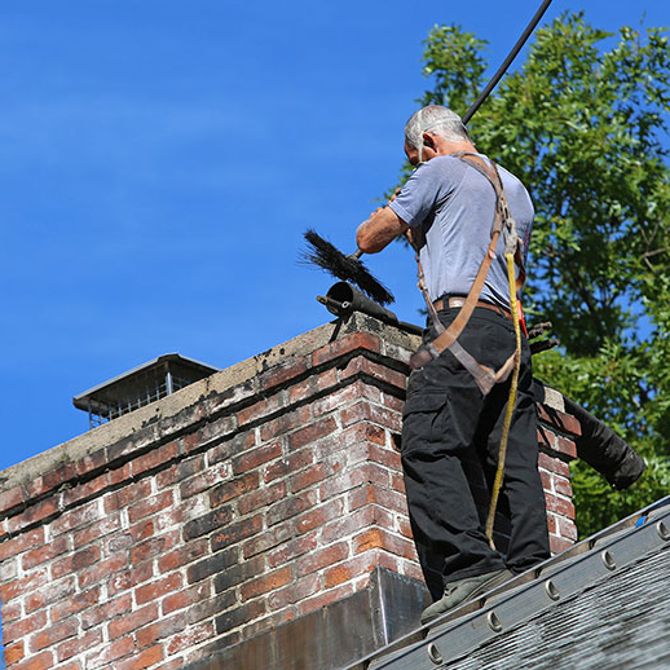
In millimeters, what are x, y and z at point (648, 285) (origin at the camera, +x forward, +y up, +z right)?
(34806, 531, 3342)

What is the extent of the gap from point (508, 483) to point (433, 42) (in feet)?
88.5

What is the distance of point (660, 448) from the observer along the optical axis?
104 feet

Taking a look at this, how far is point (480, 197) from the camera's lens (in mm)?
12187

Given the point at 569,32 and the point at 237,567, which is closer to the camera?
the point at 237,567

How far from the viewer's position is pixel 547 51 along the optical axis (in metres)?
37.2

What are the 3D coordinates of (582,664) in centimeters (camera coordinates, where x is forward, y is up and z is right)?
(740, -75, 56)

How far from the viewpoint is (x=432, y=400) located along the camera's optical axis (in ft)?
37.6

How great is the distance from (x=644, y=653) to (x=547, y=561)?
3782 mm

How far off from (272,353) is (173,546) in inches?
33.1

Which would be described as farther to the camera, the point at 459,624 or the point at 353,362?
the point at 353,362

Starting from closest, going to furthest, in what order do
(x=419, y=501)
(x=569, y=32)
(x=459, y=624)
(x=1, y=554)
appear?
1. (x=459, y=624)
2. (x=419, y=501)
3. (x=1, y=554)
4. (x=569, y=32)

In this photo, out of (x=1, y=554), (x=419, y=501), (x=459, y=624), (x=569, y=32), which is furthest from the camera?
(x=569, y=32)

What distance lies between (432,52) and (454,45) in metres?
0.28

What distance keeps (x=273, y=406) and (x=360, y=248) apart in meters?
0.69

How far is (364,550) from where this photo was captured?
448 inches

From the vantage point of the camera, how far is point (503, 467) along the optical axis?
11.9m

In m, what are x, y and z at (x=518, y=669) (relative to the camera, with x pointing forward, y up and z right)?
(8.04, -0.82, 0.45)

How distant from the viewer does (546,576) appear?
32.8ft

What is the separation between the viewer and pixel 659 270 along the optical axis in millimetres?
35149

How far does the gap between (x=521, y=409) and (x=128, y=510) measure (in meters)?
1.78

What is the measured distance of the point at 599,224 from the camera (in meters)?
36.2
